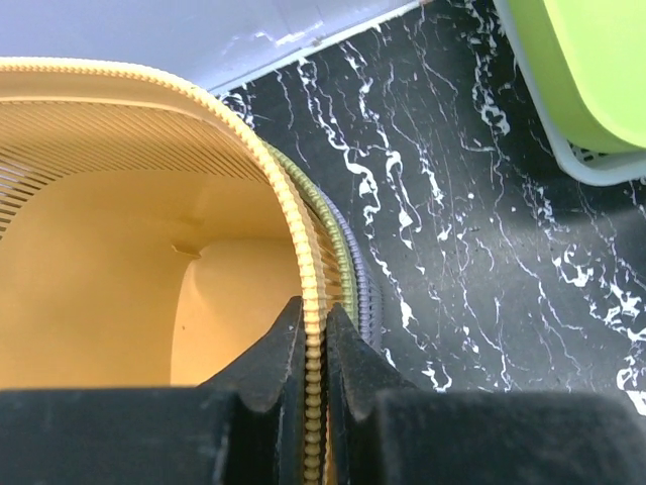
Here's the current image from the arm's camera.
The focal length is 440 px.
- what is the distance from camera to point column 436, row 265 minus the distance to point column 37, row 341
Roughly is fine.
- about 29 centimeters
- Taking depth into account, what's the distance between point column 436, row 265 and point column 420, row 243? Roughly is fine.
- about 3 centimeters
- Can you tell me whether point column 92, row 44 or point column 523, row 43 is closer to the camera?
- point column 523, row 43
- What's the distance between point column 562, row 150 and point column 523, row 43? Roughly is fine.
- about 10 centimeters
- Please compare point column 562, row 150 and point column 305, row 149 and say which is nearer to the camera.
- point column 562, row 150
- What's the camera depth reading for point column 420, row 243? Roughly is fine.
- about 51 centimeters
